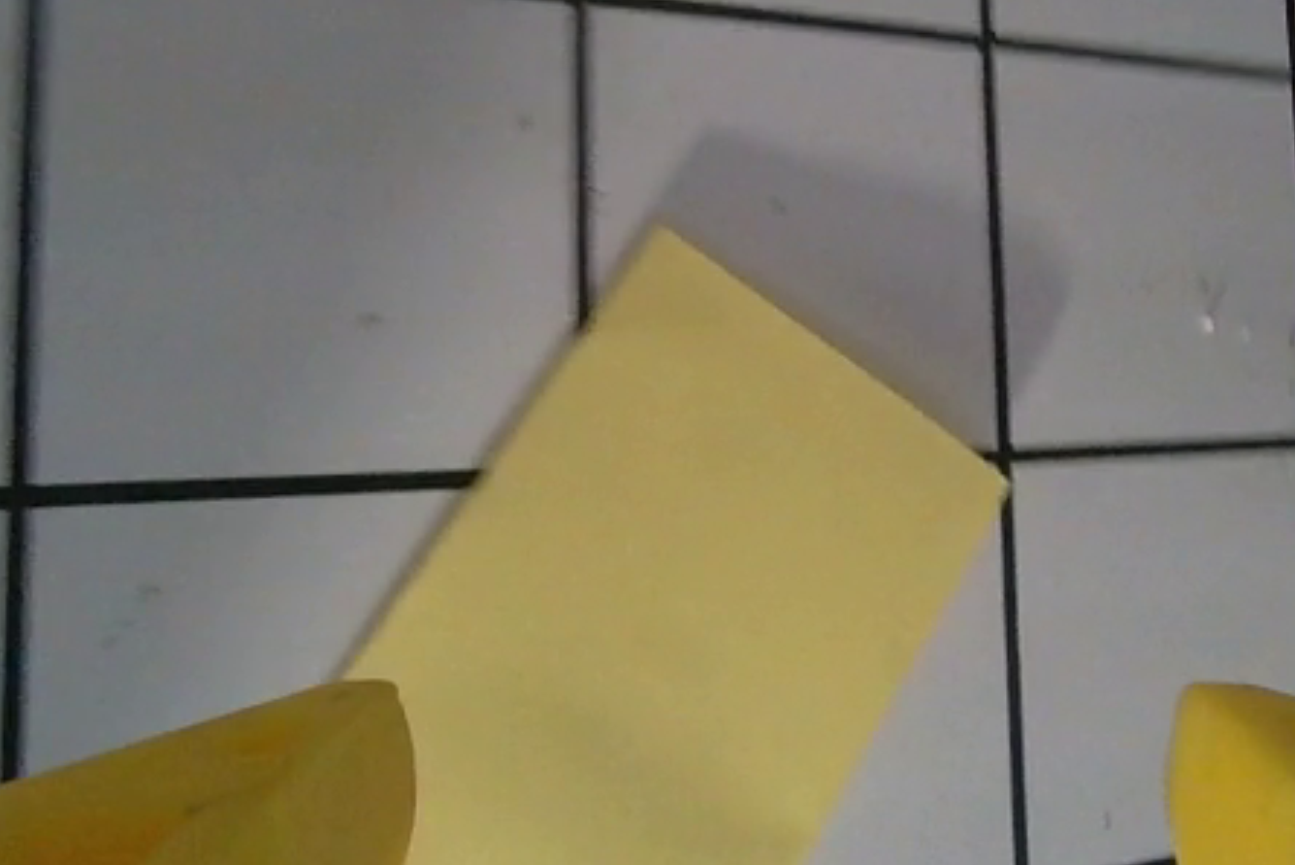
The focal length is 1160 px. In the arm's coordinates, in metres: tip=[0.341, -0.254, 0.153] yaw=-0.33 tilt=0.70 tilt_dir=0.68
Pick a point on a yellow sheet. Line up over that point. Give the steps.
Yellow sheet: pixel (653, 639)
Going straight down, the gripper lands at: (481, 573)
Gap right in the image: about 0.035 m
Gap up in the image: about -0.015 m
Image right, in the arm's axes = (cos(yaw), sin(yaw)) = (cos(-0.33), sin(-0.33)) = (0.946, -0.324)
Image up, in the arm's axes = (-sin(yaw), cos(yaw)) = (0.324, 0.946)
Move = gap right * image right + gap up * image up = 0.035 * (0.946, -0.324) + (-0.015) * (0.324, 0.946) = (0.028, -0.026) m
Goal = tip + move = (0.341, -0.254) + (0.028, -0.026) = (0.369, -0.280) m
Length of the move = sqrt(0.028^2 + (-0.026)^2) = 0.038 m
Lined up already (within 0.02 m)? 0.038 >= 0.02, so no
